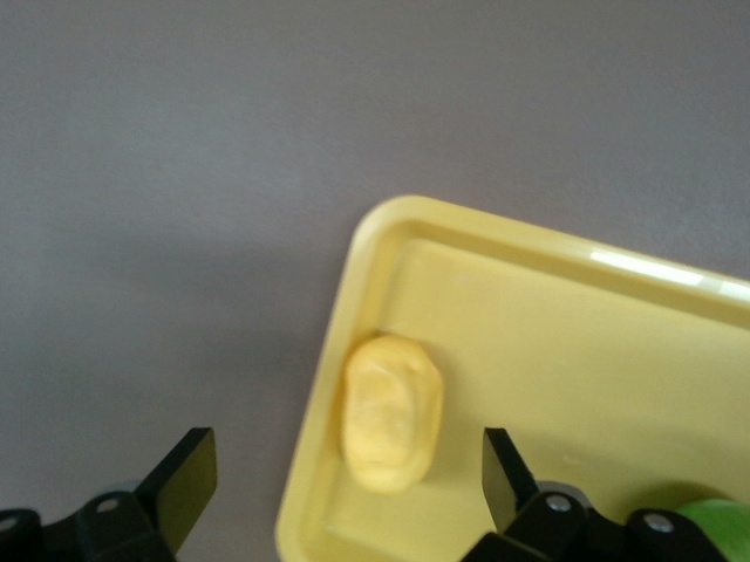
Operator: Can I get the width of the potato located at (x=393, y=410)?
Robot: Around 2.5 inches, I'd say.
